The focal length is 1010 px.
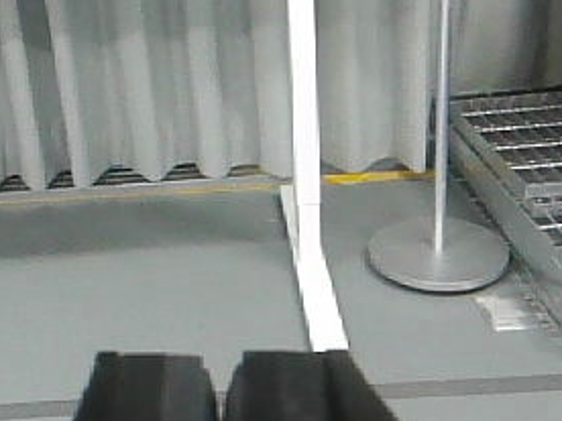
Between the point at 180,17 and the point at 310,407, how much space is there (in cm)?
219.9

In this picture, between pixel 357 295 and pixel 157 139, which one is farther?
pixel 157 139

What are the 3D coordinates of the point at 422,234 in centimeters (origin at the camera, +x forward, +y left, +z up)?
(210.3, -29.0, -5.0)

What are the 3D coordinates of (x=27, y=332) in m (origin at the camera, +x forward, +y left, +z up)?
(1.870, 0.472, -0.228)

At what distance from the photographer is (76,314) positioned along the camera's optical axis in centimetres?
191.6

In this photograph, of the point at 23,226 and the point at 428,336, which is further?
the point at 23,226

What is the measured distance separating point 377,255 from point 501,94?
2.235ft

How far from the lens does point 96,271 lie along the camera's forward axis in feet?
6.78

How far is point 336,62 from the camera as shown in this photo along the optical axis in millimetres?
2326

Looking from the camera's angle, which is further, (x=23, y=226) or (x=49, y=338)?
(x=23, y=226)

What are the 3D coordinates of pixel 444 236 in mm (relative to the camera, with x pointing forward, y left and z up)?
(2062, -329, -53)

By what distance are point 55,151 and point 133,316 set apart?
63.5 cm

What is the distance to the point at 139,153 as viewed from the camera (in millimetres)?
2369

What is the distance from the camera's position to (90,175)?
237.1cm

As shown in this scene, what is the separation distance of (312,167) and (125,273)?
455mm

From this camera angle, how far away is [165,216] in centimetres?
228.7

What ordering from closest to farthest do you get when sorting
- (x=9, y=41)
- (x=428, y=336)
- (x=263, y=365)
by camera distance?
(x=263, y=365), (x=428, y=336), (x=9, y=41)

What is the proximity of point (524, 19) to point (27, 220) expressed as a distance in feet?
4.22

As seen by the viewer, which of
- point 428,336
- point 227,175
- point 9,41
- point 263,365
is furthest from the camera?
point 227,175

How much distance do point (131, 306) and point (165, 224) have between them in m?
0.34

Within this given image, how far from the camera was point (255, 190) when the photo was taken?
2.39 meters

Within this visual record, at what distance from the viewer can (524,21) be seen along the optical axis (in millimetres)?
2483

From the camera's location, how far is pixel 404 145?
241.5 cm
